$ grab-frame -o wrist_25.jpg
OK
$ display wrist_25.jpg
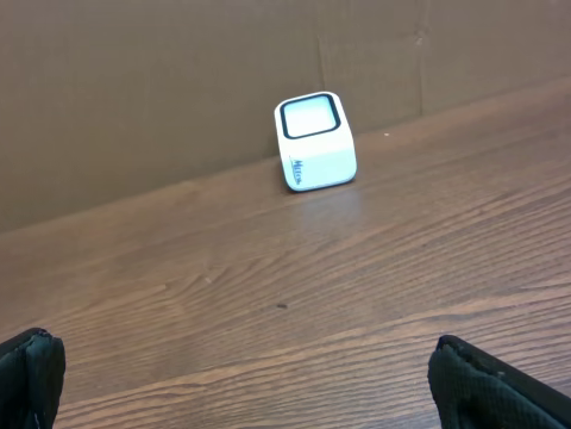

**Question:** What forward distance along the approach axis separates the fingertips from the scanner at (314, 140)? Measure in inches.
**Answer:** 15.6

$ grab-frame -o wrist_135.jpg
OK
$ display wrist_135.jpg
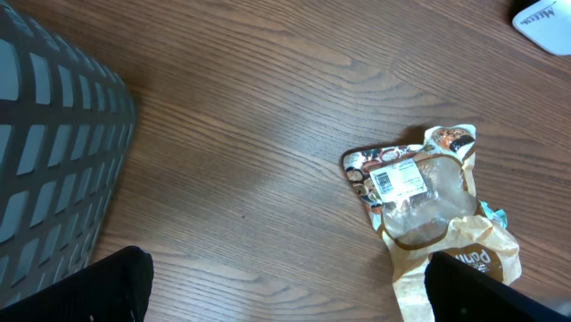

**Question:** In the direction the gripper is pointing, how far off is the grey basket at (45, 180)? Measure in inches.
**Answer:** 2.7

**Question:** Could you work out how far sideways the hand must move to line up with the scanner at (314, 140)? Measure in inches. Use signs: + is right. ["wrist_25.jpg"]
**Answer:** 3.4

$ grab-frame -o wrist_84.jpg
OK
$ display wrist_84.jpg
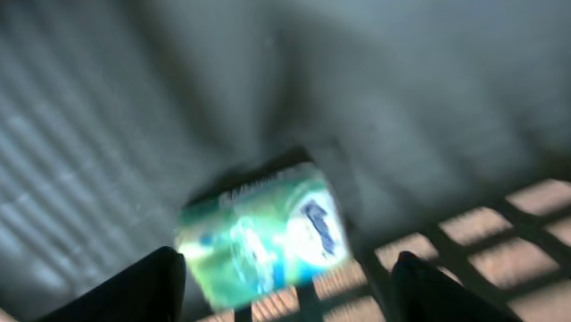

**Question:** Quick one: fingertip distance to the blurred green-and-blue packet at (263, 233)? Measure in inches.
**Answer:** 1.2

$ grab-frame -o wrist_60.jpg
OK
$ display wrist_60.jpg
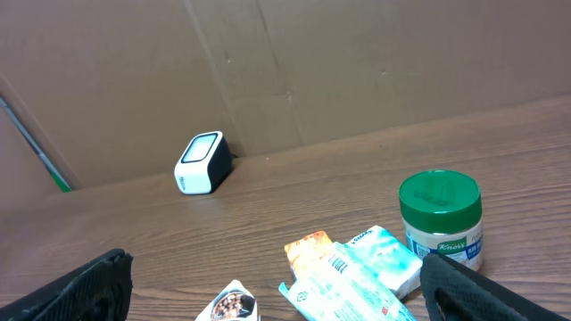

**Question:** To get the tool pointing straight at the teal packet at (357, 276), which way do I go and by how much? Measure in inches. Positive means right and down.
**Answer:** [2.6, 5.1]

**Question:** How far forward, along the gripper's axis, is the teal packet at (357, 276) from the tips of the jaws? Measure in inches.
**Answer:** 4.6

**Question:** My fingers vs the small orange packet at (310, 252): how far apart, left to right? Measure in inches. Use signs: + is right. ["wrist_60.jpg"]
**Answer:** 1.1

